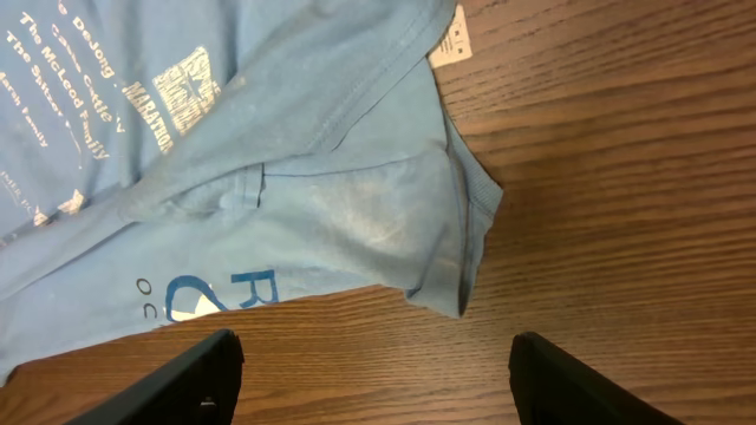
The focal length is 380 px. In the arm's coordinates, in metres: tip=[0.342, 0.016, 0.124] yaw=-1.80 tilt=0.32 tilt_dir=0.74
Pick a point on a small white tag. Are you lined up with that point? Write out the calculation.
Small white tag: at (453, 51)
Where the gripper would land: (435, 219)
Offset right in the image ≈ 0.005 m
Offset up in the image ≈ 0.088 m
Image right, in the arm's axes = (cos(yaw), sin(yaw)) = (cos(-1.80), sin(-1.80)) = (-0.227, -0.974)
Image up, in the arm's axes = (-sin(yaw), cos(yaw)) = (0.974, -0.227)
Move = offset right × image right + offset up × image up = 0.005 × (-0.227, -0.974) + 0.088 × (0.974, -0.227) = (0.085, -0.025) m
Goal = tip + move = (0.342, 0.016) + (0.085, -0.025) = (0.427, -0.009) m
Length of the move = √(0.085² + (-0.025)²) = 0.089 m
Lined up (within 0.02 m)? 0.089 ≥ 0.02, so no
